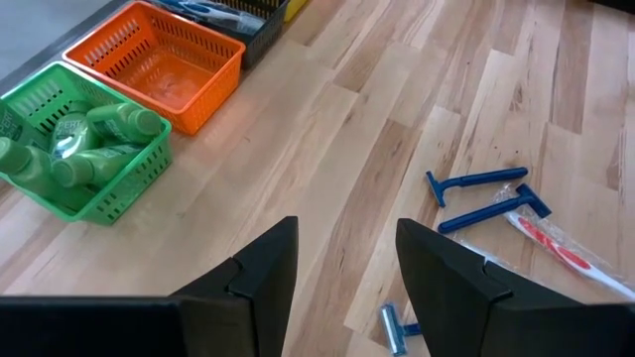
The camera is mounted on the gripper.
Which border of the image, left or right, is farther from the bright green bottle at [25, 162]?
Options: left | right
right
Turned upside down, would this picture show the bright green bottle at [25, 162] on the gripper's right?
Options: yes | no
yes
